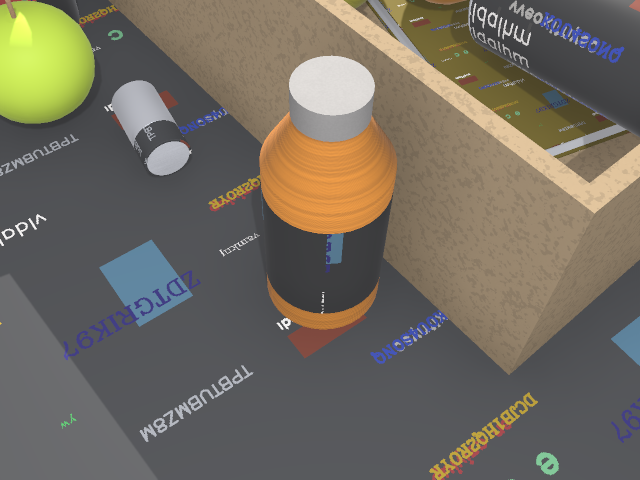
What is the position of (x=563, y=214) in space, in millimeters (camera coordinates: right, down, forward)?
(82, -9, 251)

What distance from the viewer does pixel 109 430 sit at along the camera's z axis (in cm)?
31.8

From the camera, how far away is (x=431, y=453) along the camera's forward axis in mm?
315

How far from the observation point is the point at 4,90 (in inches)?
14.94

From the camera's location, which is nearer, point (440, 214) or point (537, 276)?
point (537, 276)

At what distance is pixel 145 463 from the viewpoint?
1.017ft

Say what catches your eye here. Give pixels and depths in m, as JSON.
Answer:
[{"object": "bottle", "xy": [326, 196], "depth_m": 0.273}]

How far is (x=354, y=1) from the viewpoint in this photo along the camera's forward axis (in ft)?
1.466

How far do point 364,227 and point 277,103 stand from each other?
112mm

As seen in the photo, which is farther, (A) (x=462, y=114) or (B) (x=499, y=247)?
(B) (x=499, y=247)

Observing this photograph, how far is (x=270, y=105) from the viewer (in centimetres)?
38.1

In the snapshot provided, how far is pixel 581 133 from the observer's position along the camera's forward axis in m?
0.403

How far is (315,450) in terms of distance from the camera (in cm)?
31.5

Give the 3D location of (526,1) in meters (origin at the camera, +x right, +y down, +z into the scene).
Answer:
(0.105, -0.121, 0.378)

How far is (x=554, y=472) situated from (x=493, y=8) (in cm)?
23.4

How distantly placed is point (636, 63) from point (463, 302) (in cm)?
13.5

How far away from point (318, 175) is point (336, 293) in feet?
0.233
